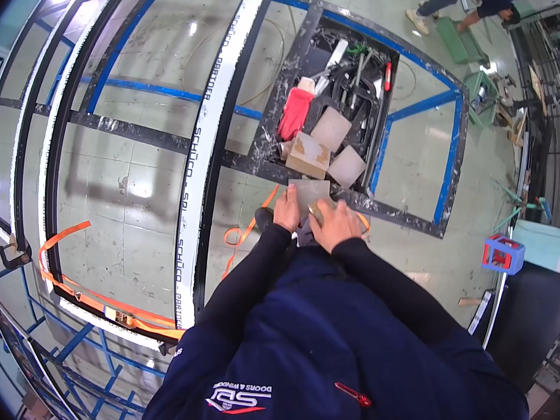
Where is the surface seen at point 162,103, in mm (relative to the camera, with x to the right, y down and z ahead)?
(-763, -671, 1205)

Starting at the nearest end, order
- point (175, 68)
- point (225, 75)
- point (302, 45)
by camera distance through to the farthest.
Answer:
point (225, 75) < point (302, 45) < point (175, 68)

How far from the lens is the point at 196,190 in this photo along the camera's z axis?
493mm

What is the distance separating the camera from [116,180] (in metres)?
1.234

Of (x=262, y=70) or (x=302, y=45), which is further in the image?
(x=262, y=70)

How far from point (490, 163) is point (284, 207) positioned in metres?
2.395

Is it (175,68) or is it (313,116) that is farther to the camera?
(175,68)

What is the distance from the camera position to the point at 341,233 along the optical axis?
0.474 meters

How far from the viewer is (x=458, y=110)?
610 mm

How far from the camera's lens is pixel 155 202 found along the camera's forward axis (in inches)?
50.59

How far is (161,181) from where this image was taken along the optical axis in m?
1.277

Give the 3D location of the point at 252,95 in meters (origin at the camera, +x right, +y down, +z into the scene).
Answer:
(-0.164, -0.655, 1.189)

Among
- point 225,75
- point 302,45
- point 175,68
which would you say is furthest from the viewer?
point 175,68

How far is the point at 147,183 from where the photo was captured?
1.268m

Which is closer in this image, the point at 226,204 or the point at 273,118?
the point at 273,118

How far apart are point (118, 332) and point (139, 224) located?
3.026ft

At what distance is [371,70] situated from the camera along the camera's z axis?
2.018ft

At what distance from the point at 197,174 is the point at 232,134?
2.863 ft

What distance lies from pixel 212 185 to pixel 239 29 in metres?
0.415

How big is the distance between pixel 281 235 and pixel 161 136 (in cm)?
39.9

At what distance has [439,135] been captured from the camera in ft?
4.603

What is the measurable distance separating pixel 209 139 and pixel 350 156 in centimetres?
40.5

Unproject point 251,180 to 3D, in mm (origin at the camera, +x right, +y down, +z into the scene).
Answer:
(-166, -169, 1328)
